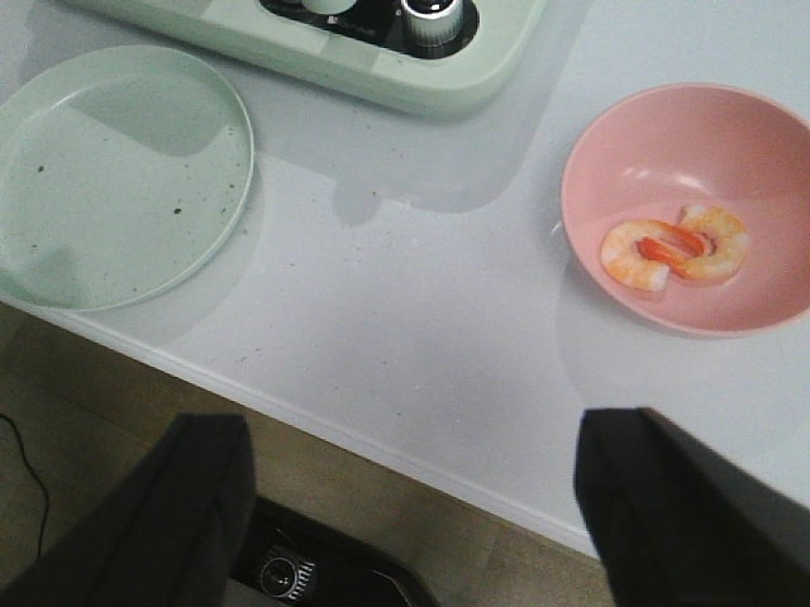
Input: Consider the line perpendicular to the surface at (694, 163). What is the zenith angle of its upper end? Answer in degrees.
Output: 57
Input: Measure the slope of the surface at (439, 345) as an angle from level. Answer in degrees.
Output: 0
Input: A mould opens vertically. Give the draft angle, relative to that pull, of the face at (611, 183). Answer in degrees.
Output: 37
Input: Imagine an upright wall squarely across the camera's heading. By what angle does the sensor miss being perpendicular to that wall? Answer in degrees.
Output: 19
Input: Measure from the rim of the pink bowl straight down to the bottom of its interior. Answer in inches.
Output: 1.9
